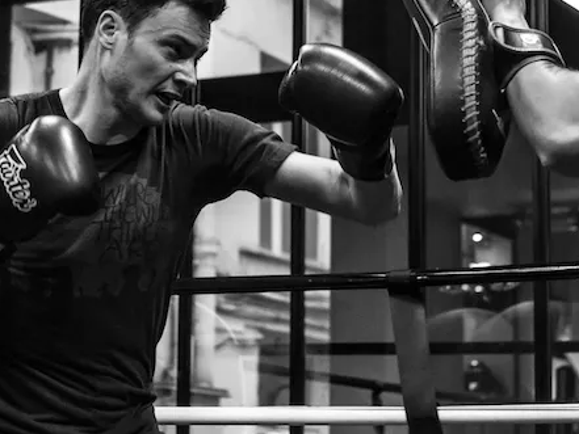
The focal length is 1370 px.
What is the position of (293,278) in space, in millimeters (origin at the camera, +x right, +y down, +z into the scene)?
(9, 137, 3039)

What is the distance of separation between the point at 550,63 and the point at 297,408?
153 cm

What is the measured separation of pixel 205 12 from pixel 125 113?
22cm

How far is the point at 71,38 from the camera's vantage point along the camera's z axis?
4.94 meters

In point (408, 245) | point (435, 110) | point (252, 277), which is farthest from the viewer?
point (408, 245)

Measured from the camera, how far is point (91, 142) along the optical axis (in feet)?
7.50

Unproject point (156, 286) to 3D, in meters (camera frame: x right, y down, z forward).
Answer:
(-0.21, 0.11, 2.23)

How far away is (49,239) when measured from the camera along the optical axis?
218 centimetres

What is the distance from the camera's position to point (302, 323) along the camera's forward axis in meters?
4.02

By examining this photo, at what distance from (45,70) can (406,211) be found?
60.2 inches

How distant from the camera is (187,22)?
2.28 metres

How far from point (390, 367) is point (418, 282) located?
2.14 meters

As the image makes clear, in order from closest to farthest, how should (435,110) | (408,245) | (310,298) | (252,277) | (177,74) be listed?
(435,110) < (177,74) < (252,277) < (408,245) < (310,298)

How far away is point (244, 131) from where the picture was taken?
91.3 inches

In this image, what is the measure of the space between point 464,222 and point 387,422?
1.54 metres

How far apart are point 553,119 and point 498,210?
2.75m

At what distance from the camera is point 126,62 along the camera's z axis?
2.26 meters

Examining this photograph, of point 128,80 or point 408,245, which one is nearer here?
point 128,80

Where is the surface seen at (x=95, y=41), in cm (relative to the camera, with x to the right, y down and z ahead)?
(-33, -30, 234)

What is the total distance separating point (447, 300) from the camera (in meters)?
4.32

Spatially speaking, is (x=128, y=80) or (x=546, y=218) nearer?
(x=128, y=80)

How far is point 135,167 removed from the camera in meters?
2.26

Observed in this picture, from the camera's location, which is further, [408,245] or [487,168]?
[408,245]
